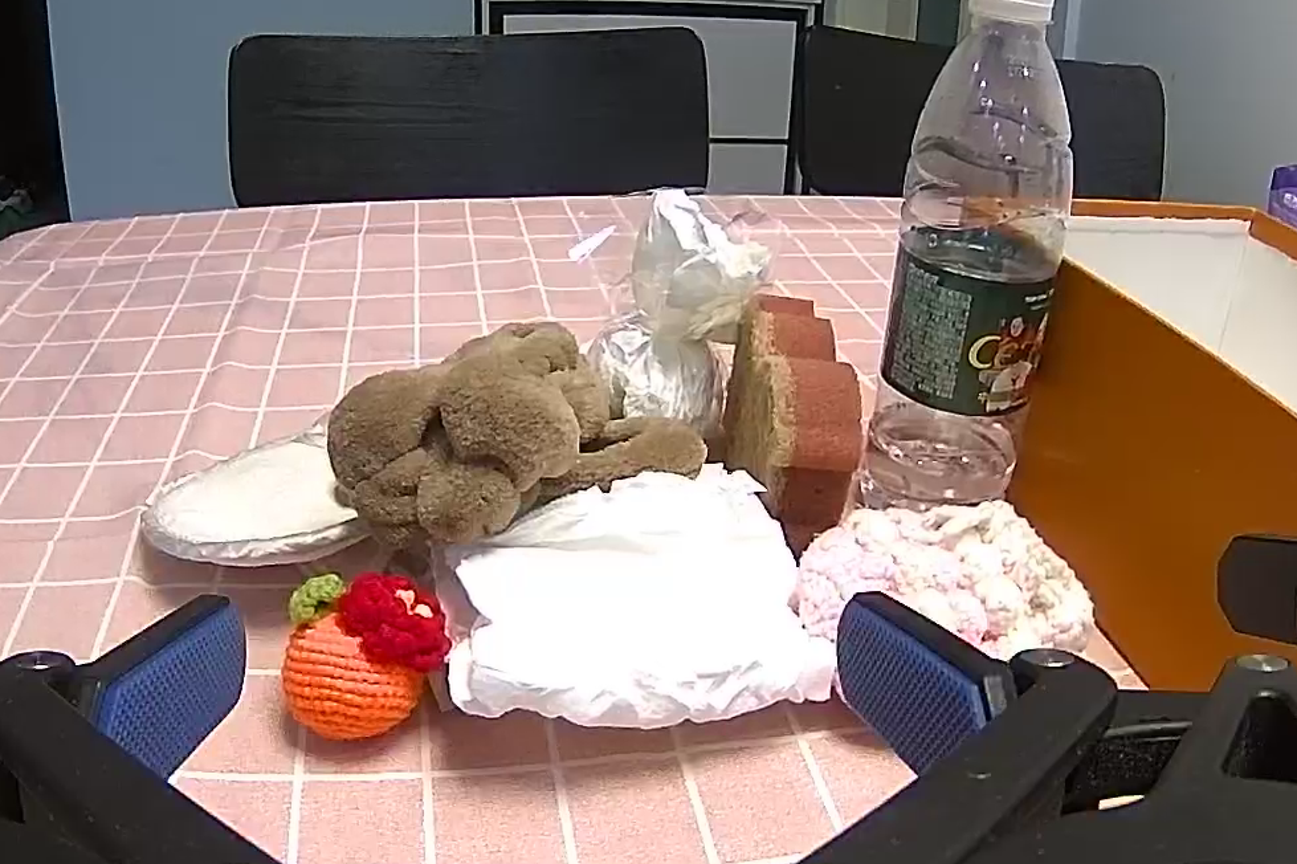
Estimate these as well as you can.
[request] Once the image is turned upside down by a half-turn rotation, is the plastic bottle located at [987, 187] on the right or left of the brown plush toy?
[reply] left
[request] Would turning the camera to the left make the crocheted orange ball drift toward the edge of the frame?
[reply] no
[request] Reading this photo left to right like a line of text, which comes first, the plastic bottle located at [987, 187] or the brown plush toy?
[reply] the brown plush toy
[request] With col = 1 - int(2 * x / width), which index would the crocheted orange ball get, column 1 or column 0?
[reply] column 1
